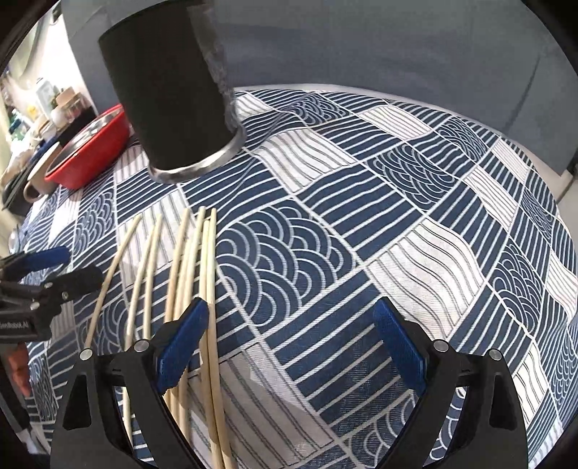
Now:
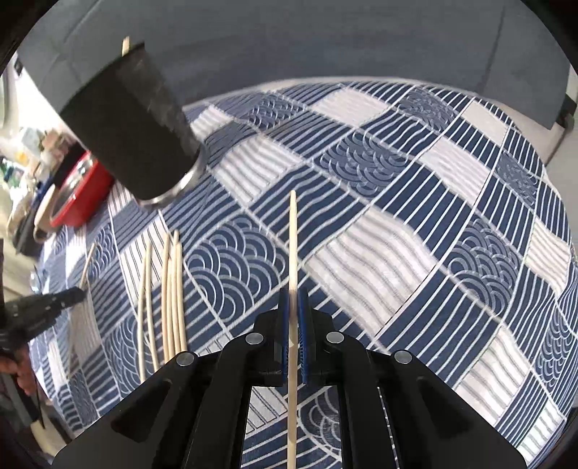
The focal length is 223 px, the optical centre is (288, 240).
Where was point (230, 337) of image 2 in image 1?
[265, 348]
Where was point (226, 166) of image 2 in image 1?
[270, 149]
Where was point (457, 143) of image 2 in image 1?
[490, 174]
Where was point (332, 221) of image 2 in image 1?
[392, 224]
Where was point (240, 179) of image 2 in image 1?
[286, 165]
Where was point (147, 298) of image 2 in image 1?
[147, 283]
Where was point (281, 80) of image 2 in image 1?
[324, 85]
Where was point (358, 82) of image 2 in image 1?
[401, 102]
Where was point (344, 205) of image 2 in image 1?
[402, 211]
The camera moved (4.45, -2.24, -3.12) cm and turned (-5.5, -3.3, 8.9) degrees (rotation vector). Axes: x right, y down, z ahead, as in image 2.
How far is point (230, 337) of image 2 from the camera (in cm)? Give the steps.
Same point in image 1: (265, 348)
Lens distortion: too large to triangulate
Depth by eye: about 14.5 cm
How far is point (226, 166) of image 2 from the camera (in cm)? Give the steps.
Same point in image 1: (270, 149)
Lens distortion: small
Corrected for the turn = (270, 149) rotated by (5.5, 3.3, -8.9) degrees = (266, 127)
Parallax in x = 266 - 226 = 40 px
Pixels from centre = 266 - 288 = -22 px
Depth = (focal length * move right - pixels from centre * move ahead) / parallax = (223 * 4.45 - (-22) * (-3.12)) / 40 = (992.35 - 68.64) / 40 = 923.71 / 40 = 23.1 cm
